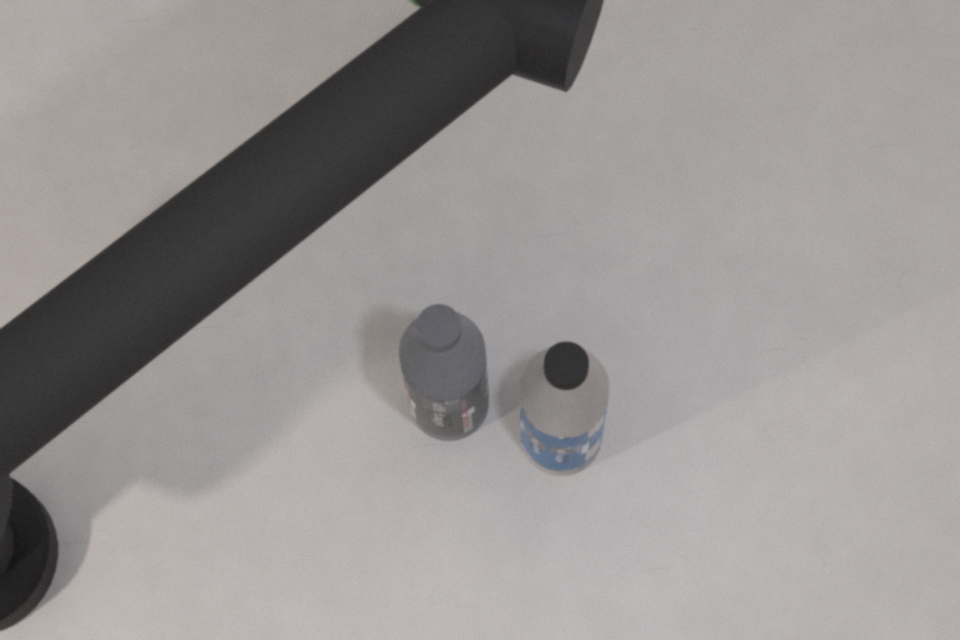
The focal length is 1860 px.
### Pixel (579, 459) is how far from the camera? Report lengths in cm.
~136 cm

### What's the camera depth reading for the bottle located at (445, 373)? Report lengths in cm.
~127 cm

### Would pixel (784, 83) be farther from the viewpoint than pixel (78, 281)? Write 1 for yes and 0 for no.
1

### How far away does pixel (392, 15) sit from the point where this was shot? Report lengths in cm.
~152 cm

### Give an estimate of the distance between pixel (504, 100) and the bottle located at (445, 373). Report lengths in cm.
~31 cm

